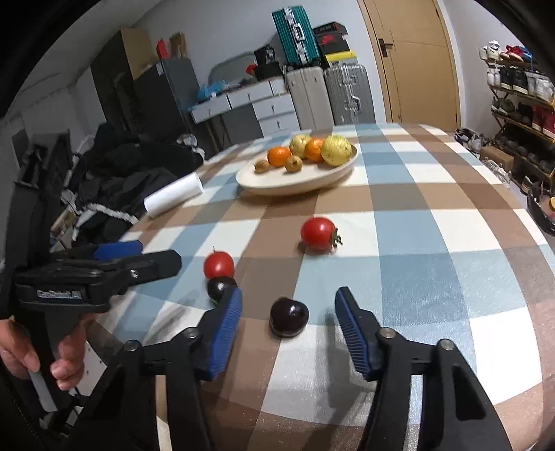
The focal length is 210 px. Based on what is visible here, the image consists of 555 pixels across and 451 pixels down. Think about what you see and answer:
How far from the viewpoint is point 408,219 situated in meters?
0.19

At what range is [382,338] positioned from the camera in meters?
0.07

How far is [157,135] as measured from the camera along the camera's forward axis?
168.1 centimetres

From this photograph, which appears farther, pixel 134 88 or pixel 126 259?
pixel 134 88

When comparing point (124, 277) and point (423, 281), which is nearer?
point (124, 277)

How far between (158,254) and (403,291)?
0.565 ft

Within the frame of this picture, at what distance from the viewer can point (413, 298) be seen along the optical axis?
0.13 m

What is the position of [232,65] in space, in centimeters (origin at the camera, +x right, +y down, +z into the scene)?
(-53.8, -170.8, 150.5)

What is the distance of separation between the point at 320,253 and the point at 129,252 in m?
0.20

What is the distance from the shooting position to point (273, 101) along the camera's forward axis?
4.756ft

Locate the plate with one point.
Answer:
[278,184]

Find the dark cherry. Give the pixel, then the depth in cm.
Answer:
[289,316], 12.4 cm

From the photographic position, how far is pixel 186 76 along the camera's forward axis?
1.47 meters

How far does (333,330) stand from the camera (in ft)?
0.42

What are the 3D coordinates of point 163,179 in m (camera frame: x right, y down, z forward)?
(-0.425, -0.207, 0.620)

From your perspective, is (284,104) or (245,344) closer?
(245,344)

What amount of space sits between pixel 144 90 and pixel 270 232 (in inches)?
90.09

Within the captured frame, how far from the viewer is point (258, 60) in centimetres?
126.0

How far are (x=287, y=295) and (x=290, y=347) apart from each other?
43 millimetres
